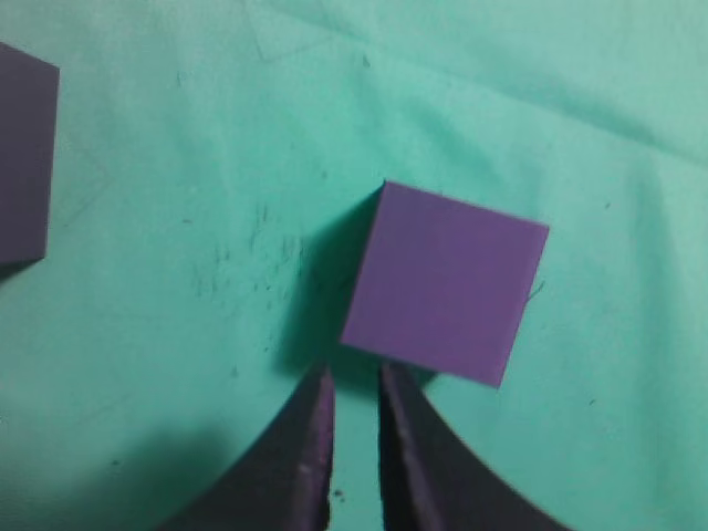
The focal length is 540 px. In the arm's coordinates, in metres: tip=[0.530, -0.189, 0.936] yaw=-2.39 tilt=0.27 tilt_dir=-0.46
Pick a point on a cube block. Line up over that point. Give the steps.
Cube block: at (445, 283)
Where the gripper would land: (365, 293)
Gap right in the image: about 0.026 m
Gap up in the image: about 0.003 m
Image right, in the arm's axes = (cos(yaw), sin(yaw)) = (cos(-2.39), sin(-2.39)) = (-0.731, -0.683)
Image up, in the arm's axes = (-sin(yaw), cos(yaw)) = (0.683, -0.731)
Move = gap right * image right + gap up * image up = 0.026 * (-0.731, -0.683) + 0.003 * (0.683, -0.731) = (-0.017, -0.020) m
Target = tip + move = (0.530, -0.189) + (-0.017, -0.020) = (0.513, -0.209) m
Length of the move = sqrt((-0.017)^2 + (-0.020)^2) = 0.026 m
Lined up before moving (within 0.02 m)? 0.026 >= 0.02, so no
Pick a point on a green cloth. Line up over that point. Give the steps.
Green cloth: at (222, 133)
Where the gripper would land: (365, 293)
Gap right in the image: about -0.061 m
Gap up in the image: about 0.053 m
Image right, in the arm's axes = (cos(yaw), sin(yaw)) = (cos(-2.39), sin(-2.39)) = (-0.731, -0.683)
Image up, in the arm's axes = (-sin(yaw), cos(yaw)) = (0.683, -0.731)
Move = gap right * image right + gap up * image up = -0.061 * (-0.731, -0.683) + 0.053 * (0.683, -0.731) = (0.081, 0.003) m
Target = tip + move = (0.530, -0.189) + (0.081, 0.003) = (0.611, -0.186) m
Length of the move = sqrt(0.081^2 + 0.003^2) = 0.081 m
Lined up before moving (within 0.02 m)? 0.081 >= 0.02, so no
